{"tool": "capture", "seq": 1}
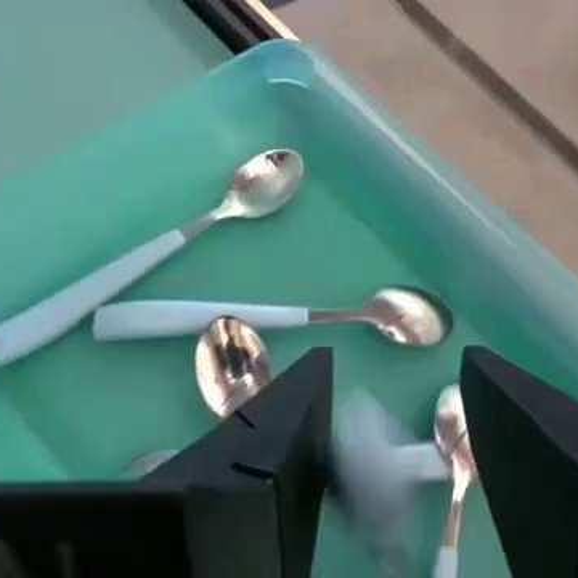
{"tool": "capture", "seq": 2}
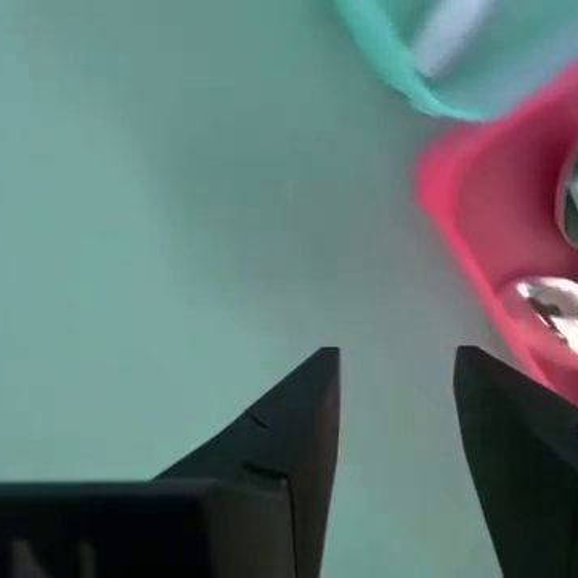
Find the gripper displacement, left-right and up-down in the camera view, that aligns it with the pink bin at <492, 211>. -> right: 4.4 cm, up: 0.9 cm
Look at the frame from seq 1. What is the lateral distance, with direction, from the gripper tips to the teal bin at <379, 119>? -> left: 0.3 cm
